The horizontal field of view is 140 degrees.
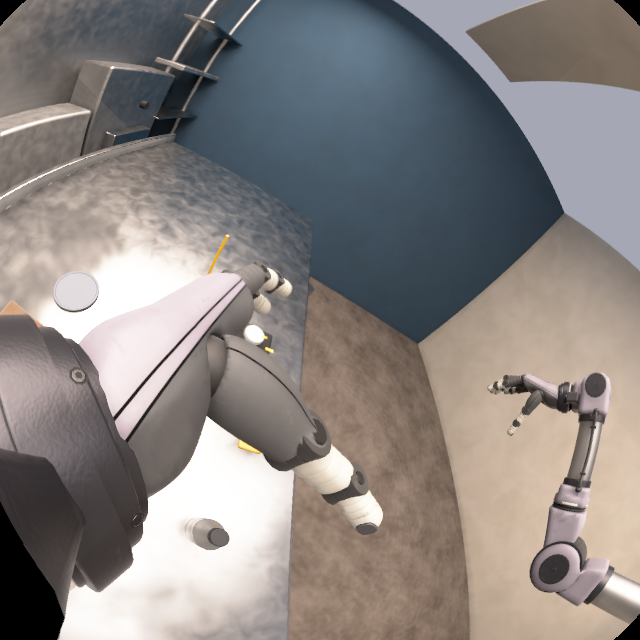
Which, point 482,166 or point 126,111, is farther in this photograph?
point 482,166

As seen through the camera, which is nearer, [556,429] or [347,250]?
[556,429]

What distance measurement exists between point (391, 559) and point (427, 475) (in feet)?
3.130

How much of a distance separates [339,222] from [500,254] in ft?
6.723

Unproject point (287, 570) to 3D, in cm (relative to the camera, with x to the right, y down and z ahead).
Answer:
(-6.2, 47.8, 33.5)

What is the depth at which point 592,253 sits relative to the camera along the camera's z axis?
1.686 m

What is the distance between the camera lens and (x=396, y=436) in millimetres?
2124

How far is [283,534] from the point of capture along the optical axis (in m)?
0.389

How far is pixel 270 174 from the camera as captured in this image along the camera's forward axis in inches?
86.01

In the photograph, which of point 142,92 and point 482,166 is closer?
point 142,92

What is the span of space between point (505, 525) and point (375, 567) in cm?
138.5

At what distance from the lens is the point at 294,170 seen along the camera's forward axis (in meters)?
2.164

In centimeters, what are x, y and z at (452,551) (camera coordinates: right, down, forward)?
(121.3, 212.0, 150.7)

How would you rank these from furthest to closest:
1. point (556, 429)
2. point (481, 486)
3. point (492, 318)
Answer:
point (492, 318), point (481, 486), point (556, 429)

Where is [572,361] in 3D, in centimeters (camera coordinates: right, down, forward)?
(240.2, 39.5, 164.5)

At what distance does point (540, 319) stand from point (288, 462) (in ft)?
10.357

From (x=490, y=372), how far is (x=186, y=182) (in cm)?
316.7

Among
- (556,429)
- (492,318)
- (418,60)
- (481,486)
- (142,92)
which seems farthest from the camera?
(492,318)

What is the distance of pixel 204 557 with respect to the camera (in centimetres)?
28.0

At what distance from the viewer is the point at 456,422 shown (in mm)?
2550

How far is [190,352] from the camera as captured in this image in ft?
0.199

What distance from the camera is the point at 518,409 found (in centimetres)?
197.7

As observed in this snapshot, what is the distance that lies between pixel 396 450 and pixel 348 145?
2.732 m
